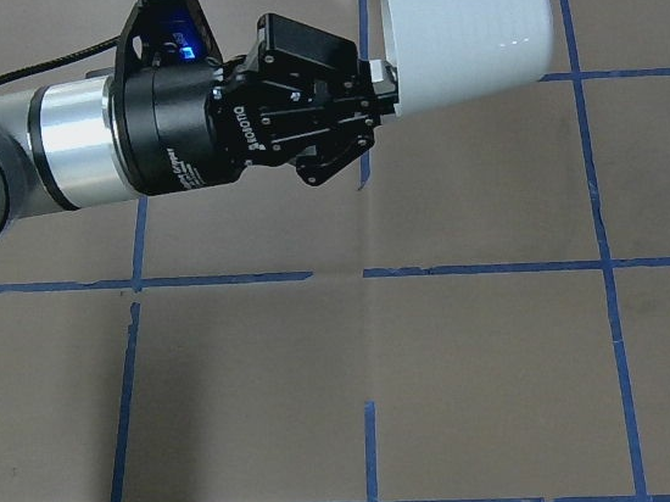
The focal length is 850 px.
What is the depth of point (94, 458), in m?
0.82
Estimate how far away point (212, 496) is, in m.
0.80
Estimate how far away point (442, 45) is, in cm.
43.2
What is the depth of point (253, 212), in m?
0.92
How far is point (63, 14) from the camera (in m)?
1.05
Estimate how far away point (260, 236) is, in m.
0.91
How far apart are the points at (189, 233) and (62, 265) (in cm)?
13.9
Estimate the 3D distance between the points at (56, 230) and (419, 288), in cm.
40.1
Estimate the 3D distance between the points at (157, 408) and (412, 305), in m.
0.27
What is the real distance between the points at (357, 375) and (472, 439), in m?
0.13
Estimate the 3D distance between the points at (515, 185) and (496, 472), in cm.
30.9
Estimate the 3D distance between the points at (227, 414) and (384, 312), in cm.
18.7
